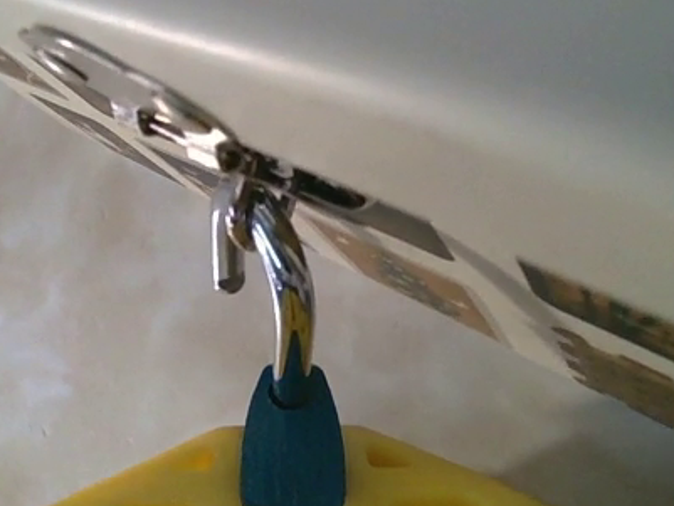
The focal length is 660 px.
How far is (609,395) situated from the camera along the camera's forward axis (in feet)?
0.312

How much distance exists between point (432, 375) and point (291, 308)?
39 millimetres

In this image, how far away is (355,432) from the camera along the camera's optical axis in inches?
3.48

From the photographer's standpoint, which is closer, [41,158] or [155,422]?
[155,422]

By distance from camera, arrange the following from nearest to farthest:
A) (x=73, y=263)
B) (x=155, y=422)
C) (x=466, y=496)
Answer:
(x=466, y=496) → (x=155, y=422) → (x=73, y=263)

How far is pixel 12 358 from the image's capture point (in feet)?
0.477

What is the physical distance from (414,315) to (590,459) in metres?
0.033

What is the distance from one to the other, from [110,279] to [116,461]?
0.039 metres

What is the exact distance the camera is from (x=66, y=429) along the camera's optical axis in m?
0.132

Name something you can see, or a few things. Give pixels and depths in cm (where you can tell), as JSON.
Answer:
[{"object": "padlock", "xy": [293, 453], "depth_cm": 7.6}, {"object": "ring", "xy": [108, 83]}]

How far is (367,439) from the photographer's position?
87 mm

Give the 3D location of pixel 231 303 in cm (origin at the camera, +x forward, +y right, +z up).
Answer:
(12.7, -2.1, -1.0)

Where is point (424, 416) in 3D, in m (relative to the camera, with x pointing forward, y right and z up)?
(0.105, 0.013, -0.025)

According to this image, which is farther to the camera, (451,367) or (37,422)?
(37,422)

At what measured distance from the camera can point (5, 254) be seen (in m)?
0.159

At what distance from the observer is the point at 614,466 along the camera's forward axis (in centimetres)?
9.3

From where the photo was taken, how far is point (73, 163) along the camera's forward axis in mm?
162
